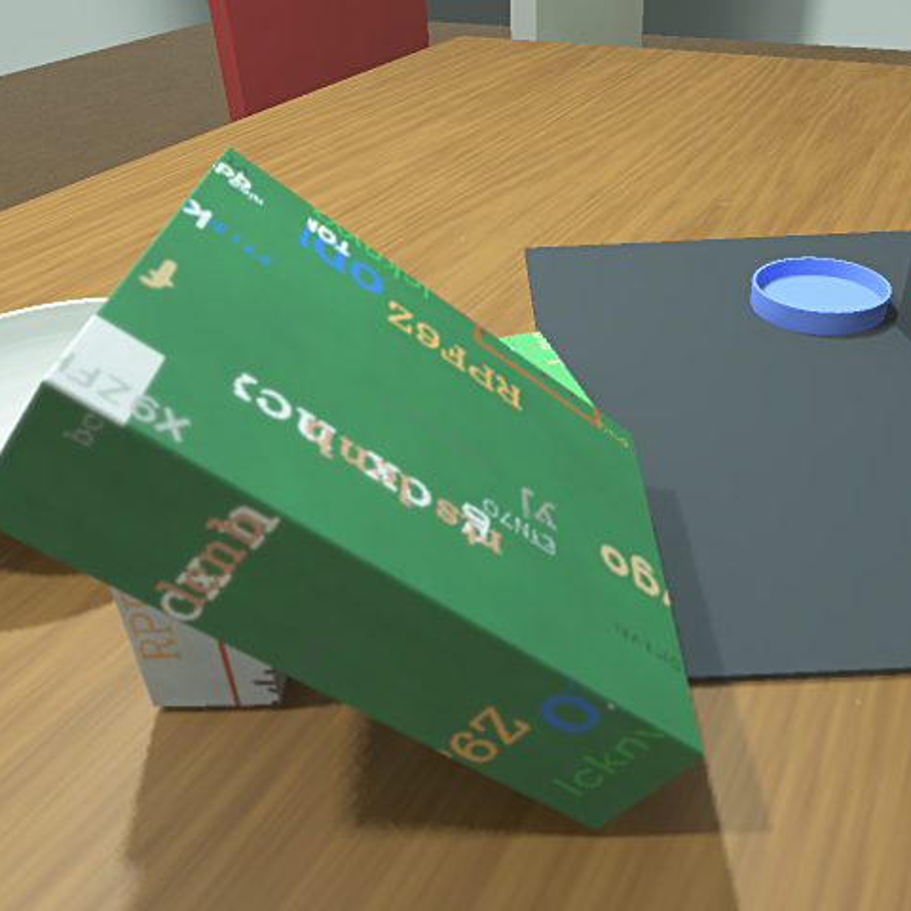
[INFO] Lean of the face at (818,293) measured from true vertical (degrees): 90
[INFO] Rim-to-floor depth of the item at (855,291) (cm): 0.8
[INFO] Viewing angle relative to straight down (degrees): 55
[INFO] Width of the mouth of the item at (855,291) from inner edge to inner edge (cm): 5.6
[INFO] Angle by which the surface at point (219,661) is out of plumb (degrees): 0
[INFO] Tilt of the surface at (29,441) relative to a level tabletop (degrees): 90
